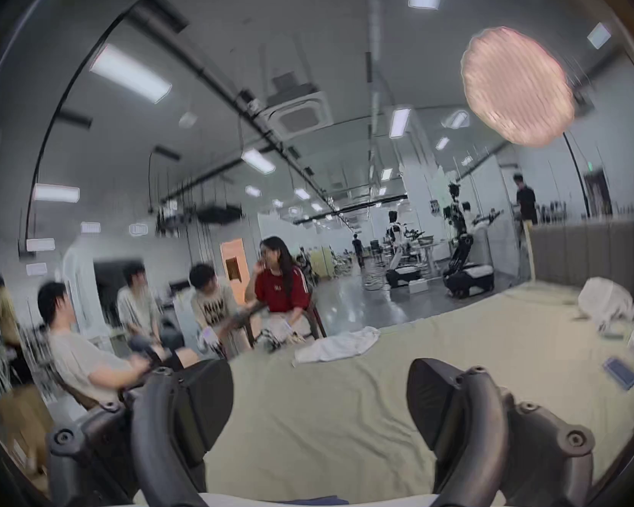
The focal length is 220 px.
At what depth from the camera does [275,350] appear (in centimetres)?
117.8

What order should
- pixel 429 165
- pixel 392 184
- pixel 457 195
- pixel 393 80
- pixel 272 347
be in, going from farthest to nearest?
pixel 392 184
pixel 429 165
pixel 393 80
pixel 457 195
pixel 272 347

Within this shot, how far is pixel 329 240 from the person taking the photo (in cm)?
800.8

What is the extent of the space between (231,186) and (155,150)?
3241 millimetres

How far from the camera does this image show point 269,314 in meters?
1.64

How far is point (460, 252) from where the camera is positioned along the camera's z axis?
8.191 feet

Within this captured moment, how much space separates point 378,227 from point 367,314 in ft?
16.80

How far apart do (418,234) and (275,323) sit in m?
3.87

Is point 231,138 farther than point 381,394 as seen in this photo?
Yes

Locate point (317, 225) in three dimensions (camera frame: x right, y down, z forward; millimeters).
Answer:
(21, -1066, 8169)

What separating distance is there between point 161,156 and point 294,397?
7.46 meters

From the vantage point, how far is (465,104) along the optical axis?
16.525ft

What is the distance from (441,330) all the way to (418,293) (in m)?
2.68

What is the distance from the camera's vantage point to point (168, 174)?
6.23m

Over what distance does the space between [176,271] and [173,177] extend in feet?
11.26

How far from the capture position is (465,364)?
0.54 m

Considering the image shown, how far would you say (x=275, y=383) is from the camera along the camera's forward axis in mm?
784

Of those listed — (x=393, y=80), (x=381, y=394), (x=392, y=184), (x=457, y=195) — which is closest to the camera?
(x=381, y=394)

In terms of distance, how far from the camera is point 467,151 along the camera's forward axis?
6158 millimetres

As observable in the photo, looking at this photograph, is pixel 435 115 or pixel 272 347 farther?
pixel 435 115

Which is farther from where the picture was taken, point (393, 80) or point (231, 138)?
point (231, 138)

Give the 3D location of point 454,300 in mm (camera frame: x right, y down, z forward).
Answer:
(1832, 607, 2464)

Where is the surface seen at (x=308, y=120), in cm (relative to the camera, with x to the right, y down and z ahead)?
(-14.5, -229.6, 329.5)
